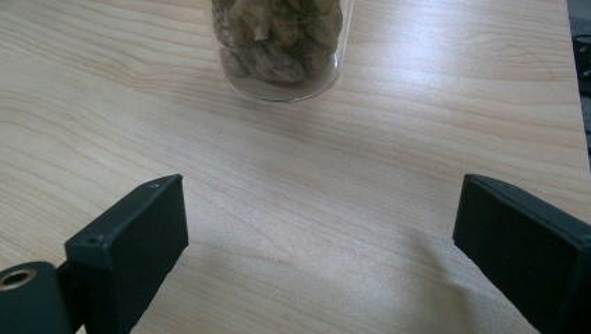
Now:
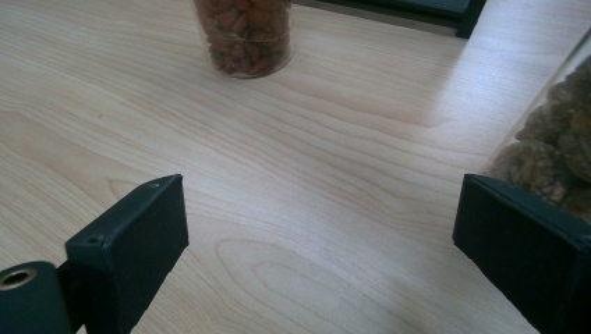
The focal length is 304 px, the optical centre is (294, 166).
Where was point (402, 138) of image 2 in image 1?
[173, 19]
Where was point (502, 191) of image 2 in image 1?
on the gripper
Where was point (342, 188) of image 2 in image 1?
[98, 61]
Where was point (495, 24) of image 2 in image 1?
out of view
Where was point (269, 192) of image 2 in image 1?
[23, 69]
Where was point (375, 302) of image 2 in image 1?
[93, 142]
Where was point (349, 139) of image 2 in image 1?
[122, 23]
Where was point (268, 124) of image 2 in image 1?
[44, 14]
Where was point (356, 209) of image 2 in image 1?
[105, 75]
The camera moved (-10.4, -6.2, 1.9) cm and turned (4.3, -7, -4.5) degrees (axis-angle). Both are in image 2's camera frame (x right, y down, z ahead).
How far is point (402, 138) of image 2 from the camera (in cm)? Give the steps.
Same point in image 1: (173, 19)
Lens distortion: small
Without the rotation = (173, 19) rotated by (-4.3, 7, 4.5) degrees = (227, 44)
Shift in x = 227 - 402 = -175 px
Pixels from centre = 227 - 294 = -67 px
Depth = (focal length * move right - pixels from centre * move ahead) / shift = (304 * (-10.4) - (-67) * 1.9) / (-175) = (-3161.6 - (-127.3)) / (-175) = -3034.3 / (-175) = 17.3 cm
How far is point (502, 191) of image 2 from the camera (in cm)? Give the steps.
Same point in image 1: it moves with the camera, so can't triangulate
Depth by eye ≈ 7.7 cm
